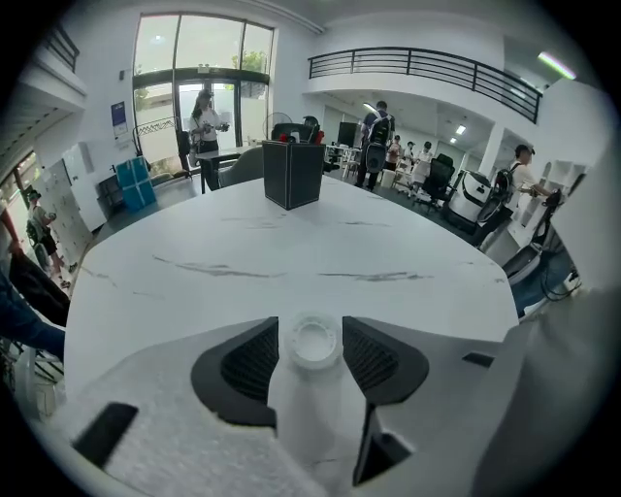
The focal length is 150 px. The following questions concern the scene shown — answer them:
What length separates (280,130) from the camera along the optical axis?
1.135m

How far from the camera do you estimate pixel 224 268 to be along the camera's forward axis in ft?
0.536

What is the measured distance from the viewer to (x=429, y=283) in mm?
168

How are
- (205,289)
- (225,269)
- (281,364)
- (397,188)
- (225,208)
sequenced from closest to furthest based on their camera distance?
(281,364) < (205,289) < (225,269) < (225,208) < (397,188)

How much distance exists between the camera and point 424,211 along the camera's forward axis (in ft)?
7.829

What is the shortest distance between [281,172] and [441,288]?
31.1 centimetres

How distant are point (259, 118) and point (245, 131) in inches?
23.12

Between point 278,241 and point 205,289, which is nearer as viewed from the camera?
point 205,289

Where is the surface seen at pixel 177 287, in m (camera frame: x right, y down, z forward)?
(-0.155, 0.048, 0.133)

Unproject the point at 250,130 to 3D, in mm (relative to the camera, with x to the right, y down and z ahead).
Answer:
(-1729, -3388, 3444)

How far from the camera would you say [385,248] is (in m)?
0.217

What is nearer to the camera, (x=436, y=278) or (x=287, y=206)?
(x=436, y=278)

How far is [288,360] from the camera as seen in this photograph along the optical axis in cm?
10.2

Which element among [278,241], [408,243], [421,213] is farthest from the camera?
[421,213]

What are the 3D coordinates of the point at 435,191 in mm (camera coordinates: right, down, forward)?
(2368, -1039, 2182)

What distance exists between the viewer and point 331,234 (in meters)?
0.232

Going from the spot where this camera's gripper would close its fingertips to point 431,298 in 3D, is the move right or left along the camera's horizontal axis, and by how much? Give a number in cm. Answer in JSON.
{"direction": "right", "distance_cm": 14.8}

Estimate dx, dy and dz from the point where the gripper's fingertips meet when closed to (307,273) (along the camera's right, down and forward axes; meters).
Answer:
(-0.012, -0.022, 0.061)

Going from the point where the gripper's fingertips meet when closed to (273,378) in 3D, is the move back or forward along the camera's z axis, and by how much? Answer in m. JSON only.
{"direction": "back", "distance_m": 0.020}

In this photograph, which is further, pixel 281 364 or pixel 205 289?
pixel 205 289

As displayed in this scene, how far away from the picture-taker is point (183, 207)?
264 millimetres

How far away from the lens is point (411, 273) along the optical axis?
18.2cm

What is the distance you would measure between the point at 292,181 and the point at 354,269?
0.180 m

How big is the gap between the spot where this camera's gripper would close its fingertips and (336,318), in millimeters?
33

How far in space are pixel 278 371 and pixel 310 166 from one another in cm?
29.2

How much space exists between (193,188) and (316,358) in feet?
11.356

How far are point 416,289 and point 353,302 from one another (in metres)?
0.093
